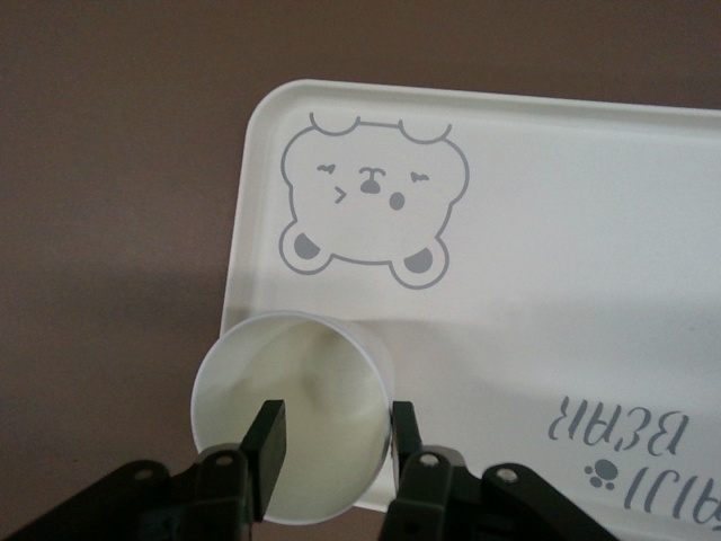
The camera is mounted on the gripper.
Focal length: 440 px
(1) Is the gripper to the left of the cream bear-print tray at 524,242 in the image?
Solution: yep
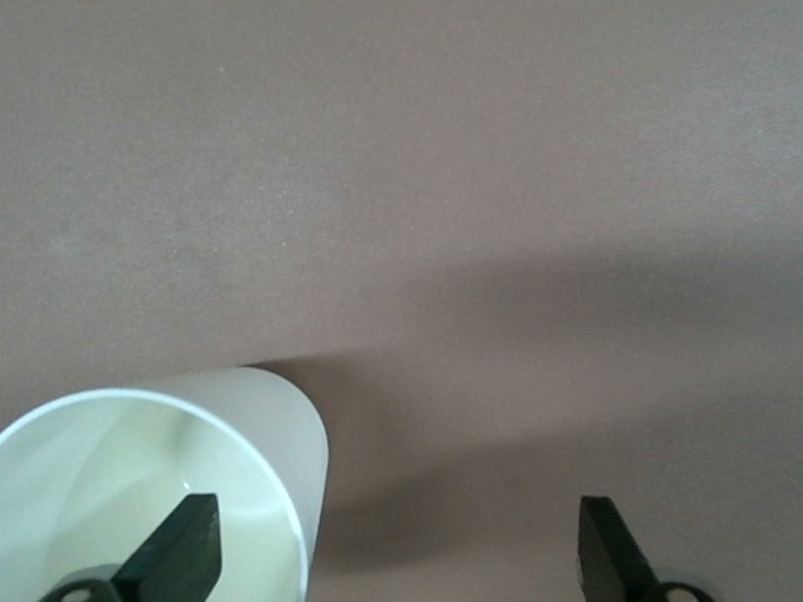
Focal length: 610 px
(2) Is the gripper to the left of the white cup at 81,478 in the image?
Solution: nope
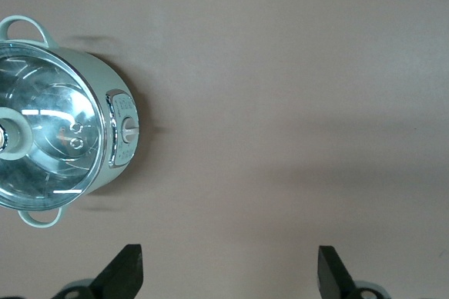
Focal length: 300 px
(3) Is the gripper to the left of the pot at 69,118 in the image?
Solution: nope
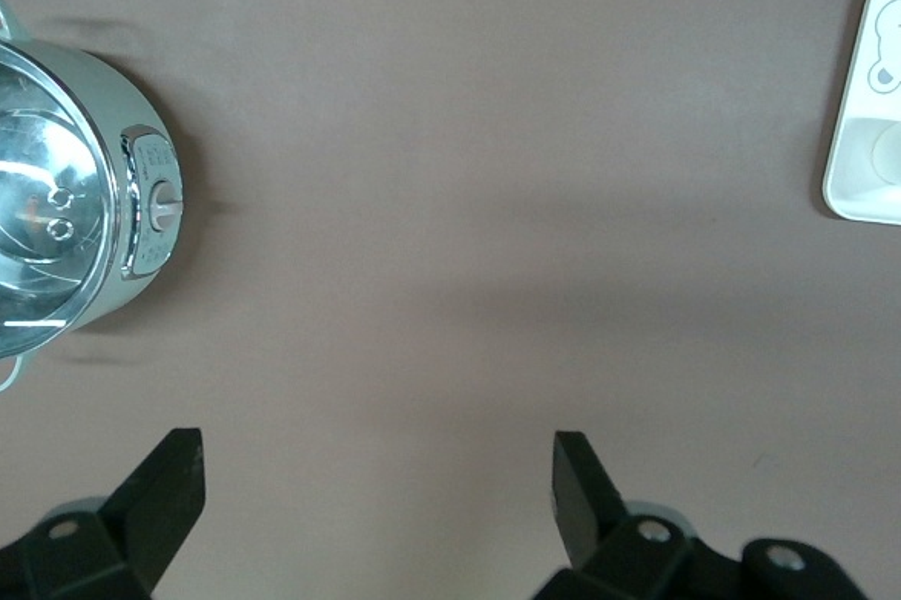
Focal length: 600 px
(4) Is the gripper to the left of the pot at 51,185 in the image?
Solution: nope
